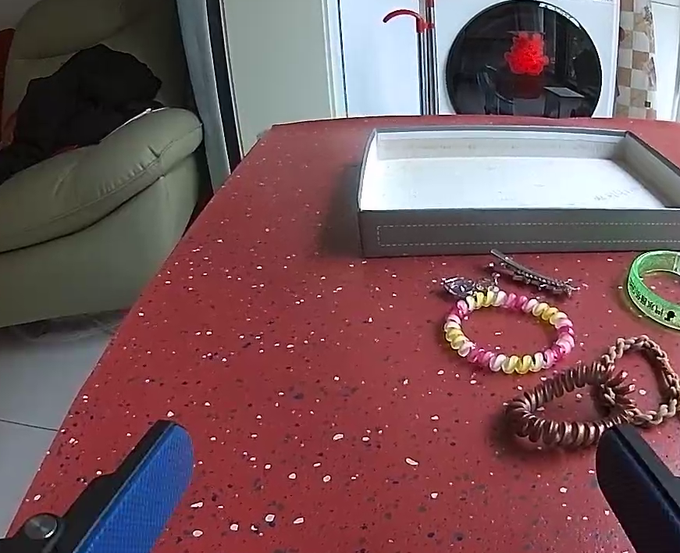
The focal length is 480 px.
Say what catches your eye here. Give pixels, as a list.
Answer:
- brown coil hair tie (565, 404)

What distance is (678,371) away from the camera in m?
0.208

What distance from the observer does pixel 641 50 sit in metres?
1.223

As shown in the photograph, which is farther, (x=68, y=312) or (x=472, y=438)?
(x=68, y=312)

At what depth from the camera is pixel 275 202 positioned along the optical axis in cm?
45.0

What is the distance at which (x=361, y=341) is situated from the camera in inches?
10.49

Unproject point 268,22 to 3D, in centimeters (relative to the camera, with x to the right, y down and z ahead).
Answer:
(-18.8, -61.7, 105.4)

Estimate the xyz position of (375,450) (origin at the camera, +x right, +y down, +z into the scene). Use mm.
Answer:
(15, 77, 203)

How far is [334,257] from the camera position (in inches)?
13.80

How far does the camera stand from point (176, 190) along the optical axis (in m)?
1.095

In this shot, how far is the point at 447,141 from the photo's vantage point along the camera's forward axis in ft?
1.608

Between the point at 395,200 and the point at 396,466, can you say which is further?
the point at 395,200

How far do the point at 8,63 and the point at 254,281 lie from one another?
1818mm

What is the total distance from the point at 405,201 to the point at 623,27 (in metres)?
1.364

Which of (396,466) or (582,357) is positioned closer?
(396,466)

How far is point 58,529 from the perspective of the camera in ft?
0.219

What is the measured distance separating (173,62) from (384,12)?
2.205 feet

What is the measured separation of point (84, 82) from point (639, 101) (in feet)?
5.686
